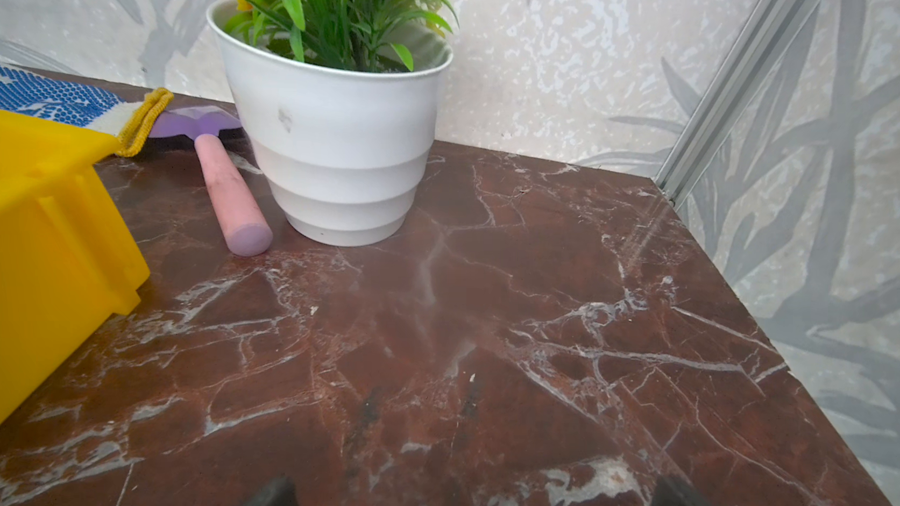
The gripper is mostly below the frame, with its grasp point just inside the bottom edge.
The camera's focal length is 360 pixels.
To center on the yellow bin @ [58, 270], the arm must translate left.
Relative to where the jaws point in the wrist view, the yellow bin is 2.2 centimetres up.
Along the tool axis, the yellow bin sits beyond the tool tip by 8.2 centimetres.
